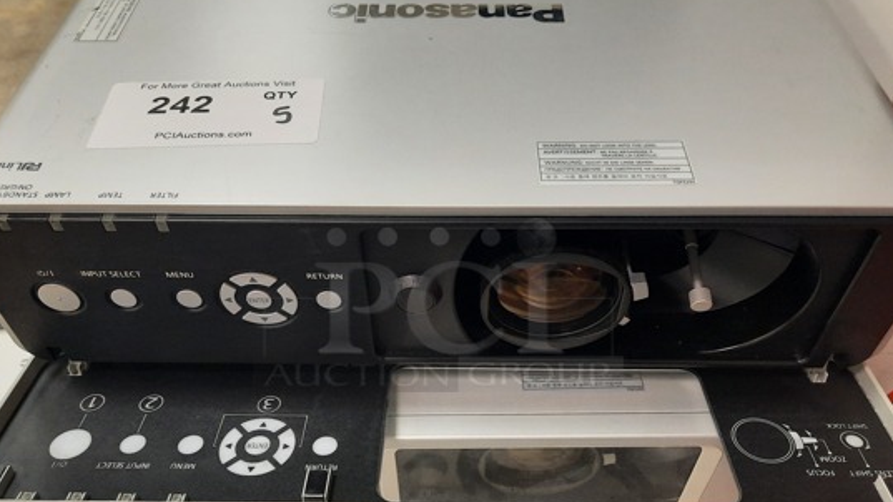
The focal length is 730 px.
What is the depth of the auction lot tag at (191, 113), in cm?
34.4
